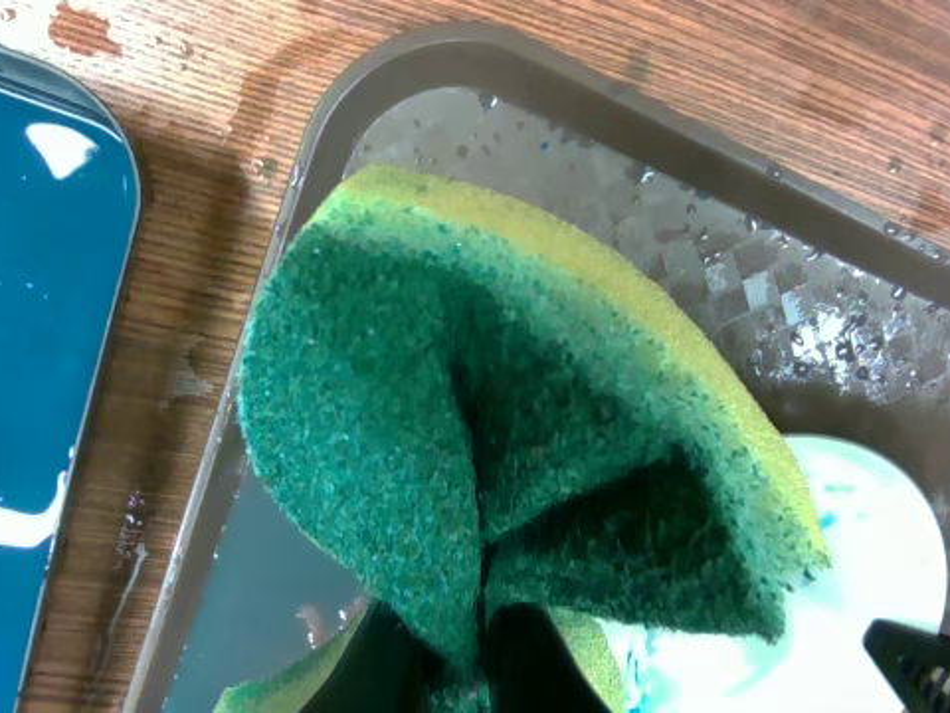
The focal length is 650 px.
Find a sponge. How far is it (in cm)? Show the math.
Pixel: (515, 442)
Endpoints: (302, 228), (700, 631)
Apparent size = √((700 − 302)² + (631 − 228)²) = 566 px
True size ≈ 6.4 cm
Depth = focal length × true size / apparent size = 650 × 6.4 / 566 = 7.3 cm
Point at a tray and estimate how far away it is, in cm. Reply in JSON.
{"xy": [889, 349], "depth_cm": 24.1}
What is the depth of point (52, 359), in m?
0.183
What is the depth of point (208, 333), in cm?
19.2
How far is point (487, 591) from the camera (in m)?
0.077
